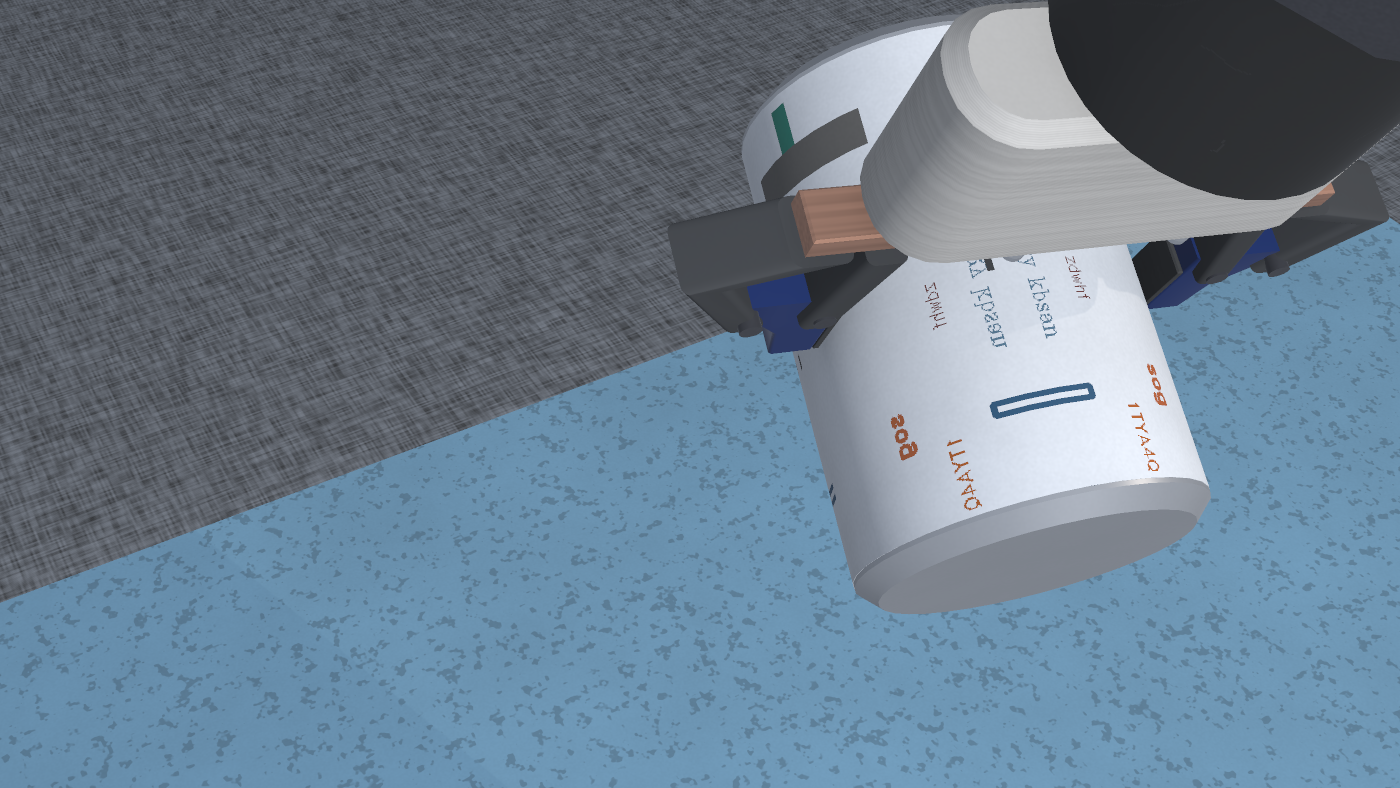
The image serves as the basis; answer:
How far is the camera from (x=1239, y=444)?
1.715ft

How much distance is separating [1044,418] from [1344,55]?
0.11 meters

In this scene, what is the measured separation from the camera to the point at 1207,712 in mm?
444

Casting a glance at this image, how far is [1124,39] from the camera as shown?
0.775 feet

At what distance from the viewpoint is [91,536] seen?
1.54 meters

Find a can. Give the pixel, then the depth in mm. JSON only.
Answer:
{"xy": [975, 381], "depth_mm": 312}

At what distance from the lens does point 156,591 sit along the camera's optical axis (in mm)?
468

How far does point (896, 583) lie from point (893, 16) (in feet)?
6.79

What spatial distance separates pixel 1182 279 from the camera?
345 mm

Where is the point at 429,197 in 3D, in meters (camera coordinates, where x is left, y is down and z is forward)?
(0.320, -0.232, 1.957)

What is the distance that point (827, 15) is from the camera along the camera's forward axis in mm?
2300

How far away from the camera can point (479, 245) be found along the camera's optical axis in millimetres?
1889

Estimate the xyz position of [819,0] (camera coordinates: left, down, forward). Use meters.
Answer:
(-0.168, -0.554, 2.331)

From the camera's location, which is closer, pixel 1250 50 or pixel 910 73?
pixel 1250 50

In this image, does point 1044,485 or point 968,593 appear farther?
point 968,593

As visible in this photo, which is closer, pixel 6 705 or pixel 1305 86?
pixel 1305 86

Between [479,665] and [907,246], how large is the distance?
21.7cm

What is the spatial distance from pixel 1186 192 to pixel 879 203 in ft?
0.17
